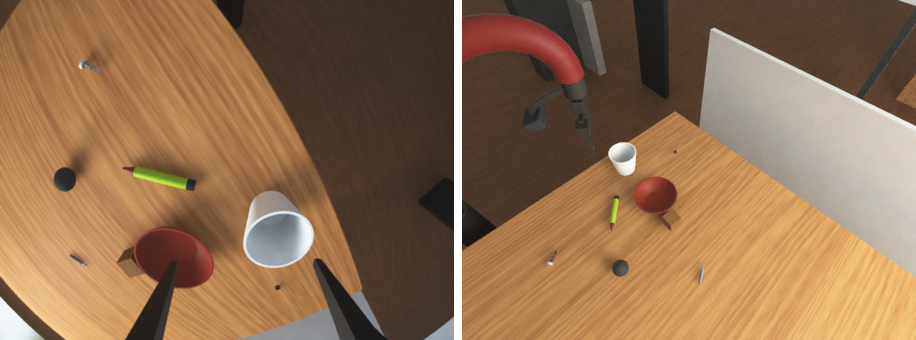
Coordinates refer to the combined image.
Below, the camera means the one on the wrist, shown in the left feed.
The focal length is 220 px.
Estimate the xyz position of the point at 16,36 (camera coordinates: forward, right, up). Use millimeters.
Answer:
(225, -398, 253)

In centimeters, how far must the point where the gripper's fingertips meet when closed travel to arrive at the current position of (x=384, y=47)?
115.5

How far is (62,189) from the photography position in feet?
0.918

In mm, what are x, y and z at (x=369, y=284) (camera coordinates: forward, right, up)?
(1224, 1032, -831)

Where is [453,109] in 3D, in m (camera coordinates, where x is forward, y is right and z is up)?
(0.798, 1.367, 0.367)

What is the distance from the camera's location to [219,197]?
312mm

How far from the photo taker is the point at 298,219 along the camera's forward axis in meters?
0.273

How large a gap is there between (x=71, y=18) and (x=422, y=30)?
1458mm

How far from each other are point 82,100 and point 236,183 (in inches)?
10.28

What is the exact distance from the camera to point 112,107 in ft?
0.897

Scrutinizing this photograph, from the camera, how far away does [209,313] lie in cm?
40.6

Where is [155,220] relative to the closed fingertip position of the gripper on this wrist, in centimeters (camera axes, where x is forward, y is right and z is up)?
(20.7, -12.6, -2.3)

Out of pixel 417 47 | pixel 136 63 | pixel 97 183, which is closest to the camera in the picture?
pixel 136 63

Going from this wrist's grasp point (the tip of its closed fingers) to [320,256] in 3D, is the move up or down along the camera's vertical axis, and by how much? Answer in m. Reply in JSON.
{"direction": "down", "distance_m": 0.096}

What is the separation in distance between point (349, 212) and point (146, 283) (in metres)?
1.032

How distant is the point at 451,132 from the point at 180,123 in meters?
1.559

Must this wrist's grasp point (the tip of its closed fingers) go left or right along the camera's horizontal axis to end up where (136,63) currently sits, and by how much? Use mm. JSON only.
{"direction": "left", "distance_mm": 132}

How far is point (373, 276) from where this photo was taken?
3.925 feet

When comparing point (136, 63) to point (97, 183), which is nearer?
point (136, 63)

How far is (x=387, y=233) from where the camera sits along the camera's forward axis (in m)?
1.073

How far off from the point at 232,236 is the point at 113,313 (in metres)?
0.424

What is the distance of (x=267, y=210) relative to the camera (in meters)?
0.239

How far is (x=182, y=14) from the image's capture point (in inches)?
9.11

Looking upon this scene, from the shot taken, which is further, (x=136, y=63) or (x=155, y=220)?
(x=155, y=220)

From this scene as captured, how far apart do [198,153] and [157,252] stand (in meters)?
0.185

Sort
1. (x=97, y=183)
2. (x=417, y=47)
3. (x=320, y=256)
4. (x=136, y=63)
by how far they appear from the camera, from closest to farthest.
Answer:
(x=136, y=63)
(x=97, y=183)
(x=320, y=256)
(x=417, y=47)

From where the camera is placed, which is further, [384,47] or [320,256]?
[384,47]
